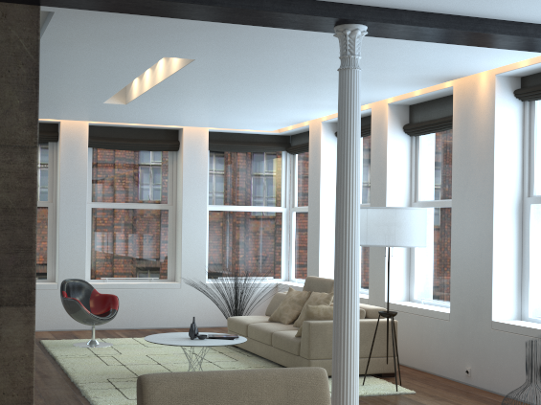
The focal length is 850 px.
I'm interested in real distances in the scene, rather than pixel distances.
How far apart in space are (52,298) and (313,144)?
431 centimetres

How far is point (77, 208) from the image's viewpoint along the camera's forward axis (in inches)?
475

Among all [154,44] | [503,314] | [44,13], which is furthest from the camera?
[503,314]

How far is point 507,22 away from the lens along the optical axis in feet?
20.0

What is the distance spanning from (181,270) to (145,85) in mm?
4006

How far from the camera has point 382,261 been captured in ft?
33.2

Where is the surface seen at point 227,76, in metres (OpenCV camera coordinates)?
(-0.42, -1.24, 8.33)

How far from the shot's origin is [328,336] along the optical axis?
27.9 feet

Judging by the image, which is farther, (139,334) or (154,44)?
(139,334)

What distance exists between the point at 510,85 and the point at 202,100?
3.47 meters

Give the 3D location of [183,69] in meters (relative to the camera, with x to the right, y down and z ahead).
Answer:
(-0.82, -1.25, 7.99)

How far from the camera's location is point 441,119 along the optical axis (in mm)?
9431

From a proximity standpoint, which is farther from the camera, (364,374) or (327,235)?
(327,235)

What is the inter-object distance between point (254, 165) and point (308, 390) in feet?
33.4

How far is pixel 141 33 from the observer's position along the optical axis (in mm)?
6500

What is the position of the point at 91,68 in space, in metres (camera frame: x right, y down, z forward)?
(-1.69, -1.27, 7.96)

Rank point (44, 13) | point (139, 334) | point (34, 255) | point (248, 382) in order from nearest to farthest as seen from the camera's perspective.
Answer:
point (248, 382) < point (34, 255) < point (44, 13) < point (139, 334)

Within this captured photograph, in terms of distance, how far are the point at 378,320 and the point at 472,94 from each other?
242cm

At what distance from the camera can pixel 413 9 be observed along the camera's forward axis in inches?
228

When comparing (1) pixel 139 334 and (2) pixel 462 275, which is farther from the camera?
(1) pixel 139 334

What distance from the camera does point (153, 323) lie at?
12.4 metres

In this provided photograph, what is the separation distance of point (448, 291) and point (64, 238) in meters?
5.55

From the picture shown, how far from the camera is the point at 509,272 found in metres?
8.23
